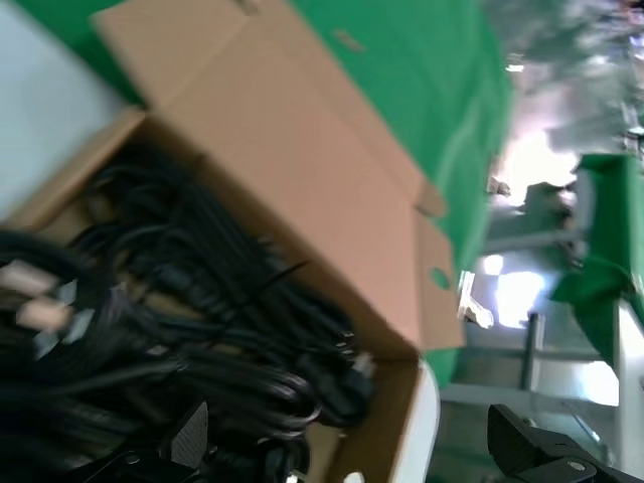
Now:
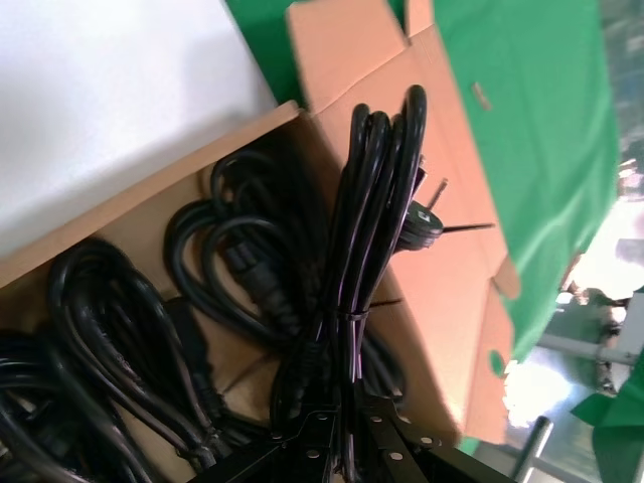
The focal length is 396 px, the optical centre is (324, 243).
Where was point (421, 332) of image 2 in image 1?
[347, 274]
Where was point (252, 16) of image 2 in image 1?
[74, 33]
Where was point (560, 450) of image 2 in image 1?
[558, 336]
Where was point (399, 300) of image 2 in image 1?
[315, 252]
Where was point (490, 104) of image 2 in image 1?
[359, 43]
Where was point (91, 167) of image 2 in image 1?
out of view
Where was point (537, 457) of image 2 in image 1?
[540, 349]
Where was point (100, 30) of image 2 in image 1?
out of view
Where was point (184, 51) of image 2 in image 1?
[13, 89]
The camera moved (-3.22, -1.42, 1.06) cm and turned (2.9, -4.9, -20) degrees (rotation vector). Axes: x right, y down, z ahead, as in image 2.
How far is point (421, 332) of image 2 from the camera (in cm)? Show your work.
Match in image 1: (347, 274)
Lens distortion: small
Corrected for the turn = (347, 274) rotated by (-2.9, 4.9, 20) degrees = (365, 306)
Parallax in x = 365 - 421 = -56 px
Pixels from centre = 365 - 324 = 41 px
Depth = (focal length * move right - pixels from centre * move ahead) / parallax = (396 * (-3.22) - 41 * 1.06) / (-56) = (-1275.12 - 43.46) / (-56) = -1318.58 / (-56) = 23.5 cm
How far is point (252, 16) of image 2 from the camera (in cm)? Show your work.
Match in image 1: (74, 33)
Lens distortion: small
Corrected for the turn = (74, 33) rotated by (-2.9, 4.9, 20) degrees = (201, 4)
Parallax in x = 201 - 252 = -51 px
Pixels from centre = 201 - 324 = -123 px
Depth = (focal length * move right - pixels from centre * move ahead) / parallax = (396 * (-3.22) - (-123) * 1.06) / (-51) = (-1275.12 - (-130.38)) / (-51) = -1144.74 / (-51) = 22.4 cm
